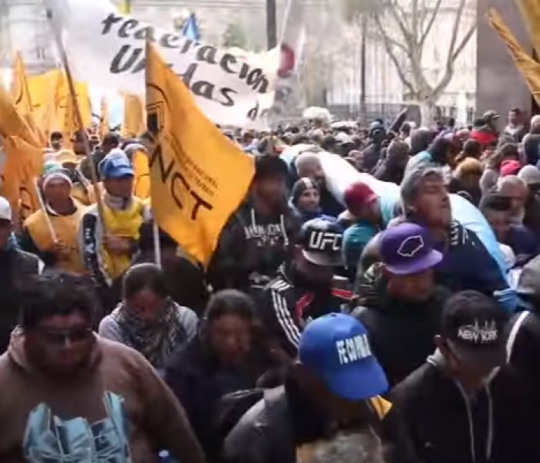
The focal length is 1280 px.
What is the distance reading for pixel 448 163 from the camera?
1120 centimetres

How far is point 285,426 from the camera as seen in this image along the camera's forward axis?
11.1ft

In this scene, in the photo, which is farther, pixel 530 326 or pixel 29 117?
pixel 29 117

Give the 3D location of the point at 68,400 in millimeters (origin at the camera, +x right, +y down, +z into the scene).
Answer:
(-596, 501, 3799)

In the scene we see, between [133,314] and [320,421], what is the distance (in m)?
2.15

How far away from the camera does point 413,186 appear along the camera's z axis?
18.2 ft

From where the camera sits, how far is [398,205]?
656 cm

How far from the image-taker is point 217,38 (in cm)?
6159

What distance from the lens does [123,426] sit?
3.89m

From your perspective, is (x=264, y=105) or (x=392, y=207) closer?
(x=392, y=207)

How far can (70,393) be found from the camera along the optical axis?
12.5ft

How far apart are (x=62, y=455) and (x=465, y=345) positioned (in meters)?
1.26

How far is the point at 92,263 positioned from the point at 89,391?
3.60 m

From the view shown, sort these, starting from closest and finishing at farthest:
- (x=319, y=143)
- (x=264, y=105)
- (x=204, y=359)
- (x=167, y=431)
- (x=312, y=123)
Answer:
(x=167, y=431)
(x=204, y=359)
(x=264, y=105)
(x=319, y=143)
(x=312, y=123)

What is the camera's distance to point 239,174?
6480mm

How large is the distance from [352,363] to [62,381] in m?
0.94

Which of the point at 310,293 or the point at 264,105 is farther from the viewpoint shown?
the point at 264,105

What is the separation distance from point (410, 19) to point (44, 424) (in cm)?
5405

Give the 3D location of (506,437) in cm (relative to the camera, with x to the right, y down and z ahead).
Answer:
(74, 64, 403)

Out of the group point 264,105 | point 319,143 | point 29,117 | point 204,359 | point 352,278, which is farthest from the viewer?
point 319,143

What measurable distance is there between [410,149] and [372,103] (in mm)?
53236

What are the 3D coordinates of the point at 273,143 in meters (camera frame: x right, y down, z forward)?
(0.04, -0.90, 13.16)

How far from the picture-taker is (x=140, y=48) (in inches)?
308
